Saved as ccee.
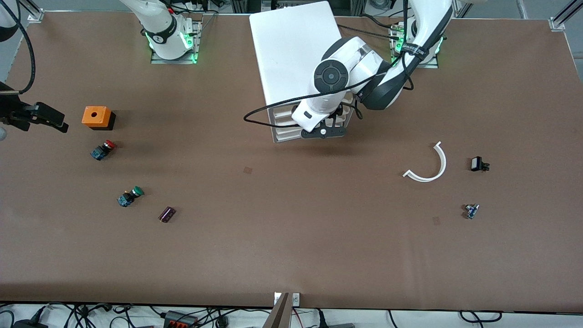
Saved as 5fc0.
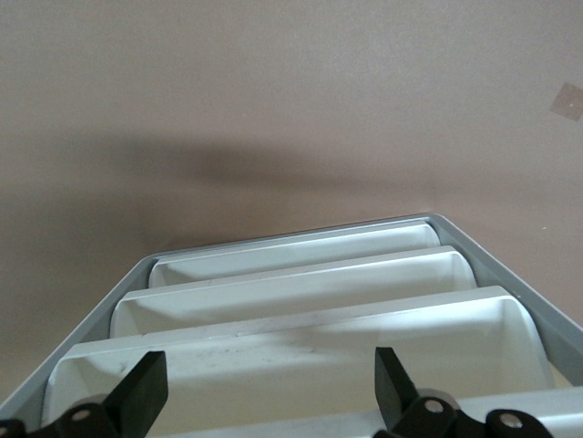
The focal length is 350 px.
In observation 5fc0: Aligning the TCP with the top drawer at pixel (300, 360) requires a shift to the right.
